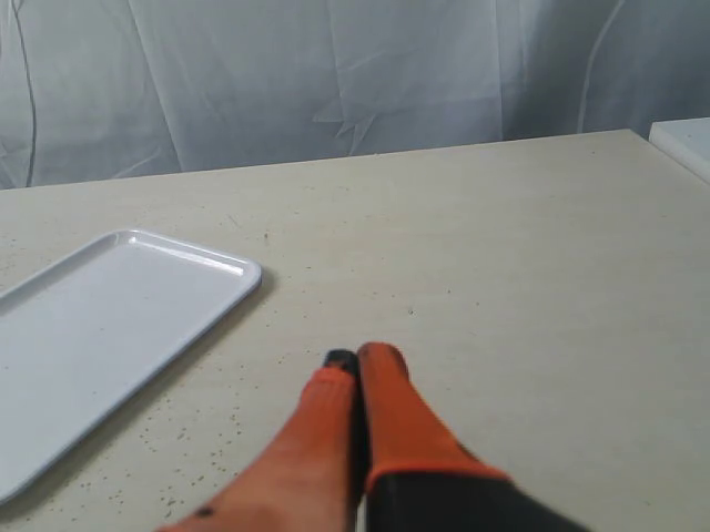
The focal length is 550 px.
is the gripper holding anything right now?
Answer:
No, nothing
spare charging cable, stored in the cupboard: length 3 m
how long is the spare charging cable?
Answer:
The spare charging cable is 3 m long.
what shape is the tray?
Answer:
Rectangular with rounded corners
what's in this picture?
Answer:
An orange and black gripper over a pale, speckled tabletop with a light-coloured tray on the left and a grey sheet hanging behind.
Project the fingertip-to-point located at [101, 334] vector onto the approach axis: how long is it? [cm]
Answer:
26
